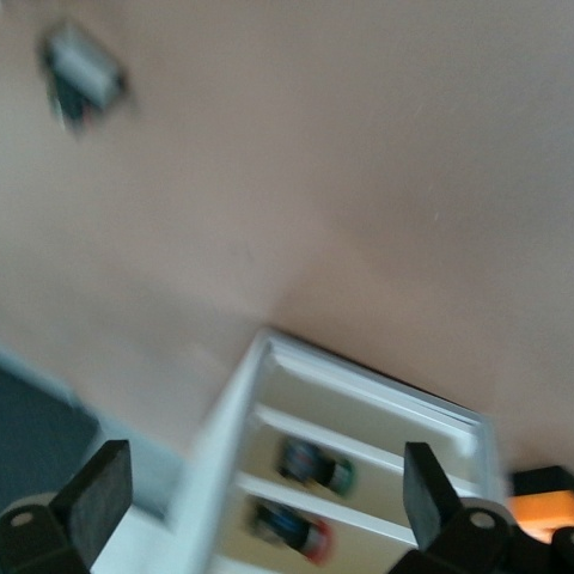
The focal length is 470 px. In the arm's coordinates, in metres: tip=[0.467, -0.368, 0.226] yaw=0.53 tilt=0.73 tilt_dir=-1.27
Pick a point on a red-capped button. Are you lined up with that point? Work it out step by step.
Red-capped button: at (291, 531)
Going straight down, the gripper lands at: (343, 146)
Offset right in the image ≈ -0.012 m
Offset up in the image ≈ -0.291 m
Image right, in the arm's axes = (cos(yaw), sin(yaw)) = (cos(0.53), sin(0.53)) = (0.863, 0.506)
Image up, in the arm's axes = (-sin(yaw), cos(yaw)) = (-0.506, 0.863)
Move = offset right × image right + offset up × image up = -0.012 × (0.863, 0.506) + (-0.291) × (-0.506, 0.863) = (0.137, -0.257) m
Goal = tip + move = (0.467, -0.368) + (0.137, -0.257) = (0.604, -0.625) m
Length of the move = √(0.137² + (-0.257)²) = 0.291 m
Lined up (within 0.02 m)? 0.291 ≥ 0.02, so no
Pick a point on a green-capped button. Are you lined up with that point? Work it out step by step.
Green-capped button: at (317, 463)
Going straight down, the gripper lands at: (343, 146)
Offset right in the image ≈ 0.001 m
Offset up in the image ≈ -0.302 m
Image right, in the arm's axes = (cos(yaw), sin(yaw)) = (cos(0.53), sin(0.53)) = (0.863, 0.506)
Image up, in the arm's axes = (-sin(yaw), cos(yaw)) = (-0.506, 0.863)
Move = offset right × image right + offset up × image up = 0.001 × (0.863, 0.506) + (-0.302) × (-0.506, 0.863) = (0.154, -0.260) m
Goal = tip + move = (0.467, -0.368) + (0.154, -0.260) = (0.621, -0.628) m
Length of the move = √(0.154² + (-0.260)²) = 0.302 m
Lined up (within 0.02 m)? 0.302 ≥ 0.02, so no
